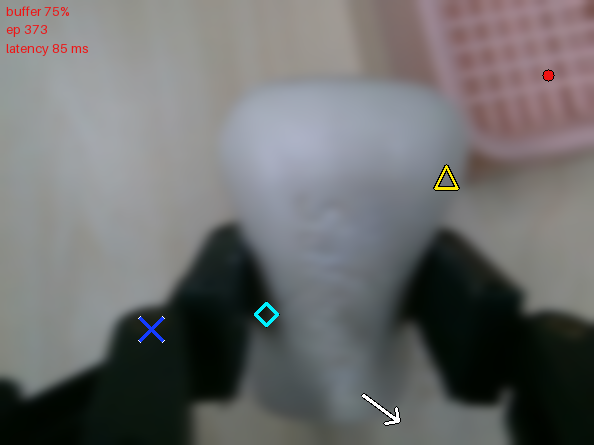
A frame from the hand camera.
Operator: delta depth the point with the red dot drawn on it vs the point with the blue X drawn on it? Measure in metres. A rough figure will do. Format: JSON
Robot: {"result_m": 0.08}
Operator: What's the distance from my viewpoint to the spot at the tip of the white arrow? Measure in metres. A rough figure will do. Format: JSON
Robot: {"result_m": 0.15}
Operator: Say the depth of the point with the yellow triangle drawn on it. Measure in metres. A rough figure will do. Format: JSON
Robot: {"result_m": 0.08}
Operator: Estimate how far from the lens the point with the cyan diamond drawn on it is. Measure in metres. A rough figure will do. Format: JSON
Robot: {"result_m": 0.09}
